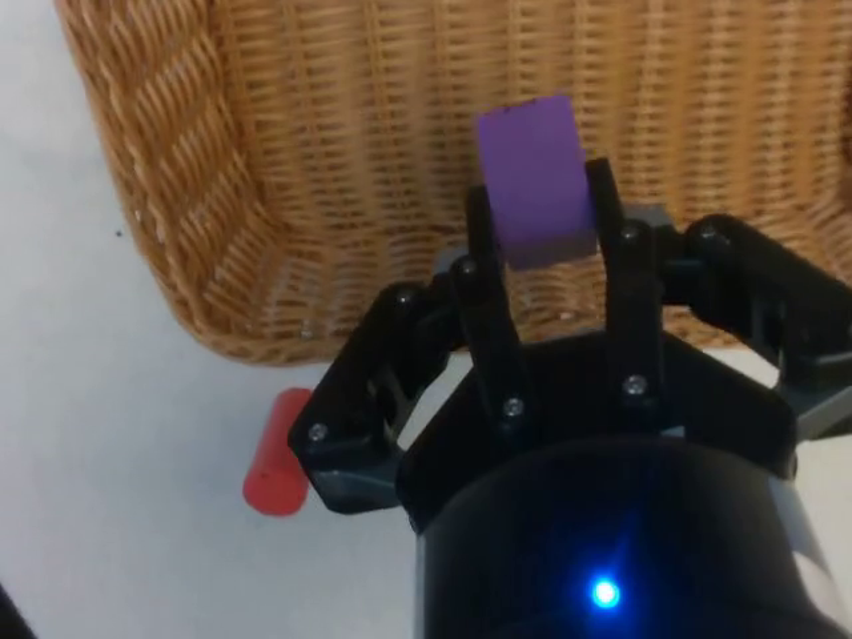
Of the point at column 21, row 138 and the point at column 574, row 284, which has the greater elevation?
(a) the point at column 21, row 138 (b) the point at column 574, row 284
(b)
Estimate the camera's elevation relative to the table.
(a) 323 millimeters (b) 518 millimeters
(a)
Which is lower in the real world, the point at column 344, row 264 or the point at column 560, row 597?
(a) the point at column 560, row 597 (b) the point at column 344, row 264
(b)
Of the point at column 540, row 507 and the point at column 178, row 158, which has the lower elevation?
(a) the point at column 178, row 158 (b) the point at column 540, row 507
(a)
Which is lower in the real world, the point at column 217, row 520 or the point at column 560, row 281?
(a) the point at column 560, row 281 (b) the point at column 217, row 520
(b)
